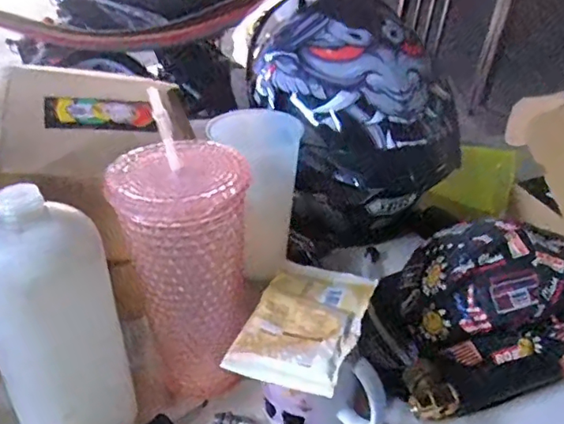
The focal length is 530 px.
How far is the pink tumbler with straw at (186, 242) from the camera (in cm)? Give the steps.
Opposite edges: (149, 88), (211, 396)
True span ≈ 25.3 cm
Span in the image = sqrt((211 - 149)^2 + (396 - 88)^2) = 314 px
Distance = focal length * true span / span in the image = 530 * 25.3 / 314 = 42.7 cm
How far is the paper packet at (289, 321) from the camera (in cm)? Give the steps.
Opposite edges: (318, 268), (278, 385)
True span ≈ 9.5 cm
Span in the image = sqrt((318 - 278)^2 + (385 - 268)^2) = 124 px
Distance = focal length * true span / span in the image = 530 * 9.5 / 124 = 40.6 cm
